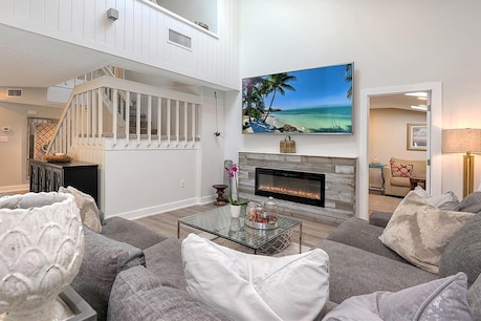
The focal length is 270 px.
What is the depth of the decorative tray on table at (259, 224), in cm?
253.3
